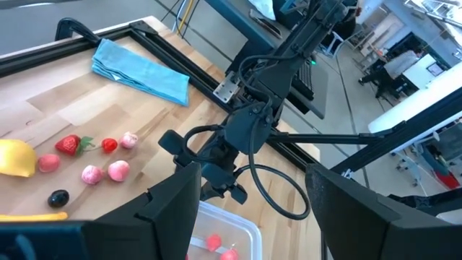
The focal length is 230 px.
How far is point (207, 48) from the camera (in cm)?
253.0
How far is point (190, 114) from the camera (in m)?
0.594
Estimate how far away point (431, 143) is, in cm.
357.3
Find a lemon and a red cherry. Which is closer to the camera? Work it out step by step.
Lemon: at (18, 157), depth ≈ 30.2 cm
Red cherry: at (110, 143), depth ≈ 40.3 cm
Comparison: 30.2 < 40.3
Closer to the camera: lemon
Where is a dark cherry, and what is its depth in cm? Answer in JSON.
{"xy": [58, 198], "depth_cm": 31.3}
